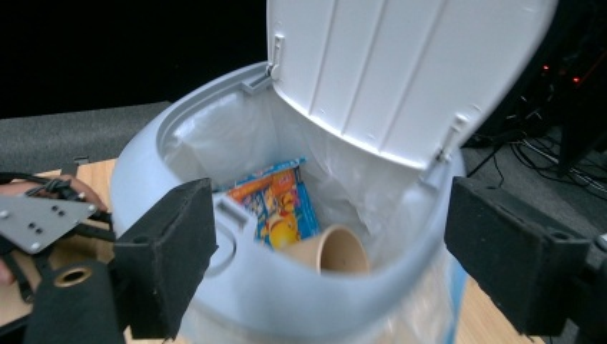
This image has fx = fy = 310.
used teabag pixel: Not visible.
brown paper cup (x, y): (337,251)
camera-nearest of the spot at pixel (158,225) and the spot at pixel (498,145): The spot at pixel (158,225).
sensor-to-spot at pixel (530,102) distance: 1549 millimetres.
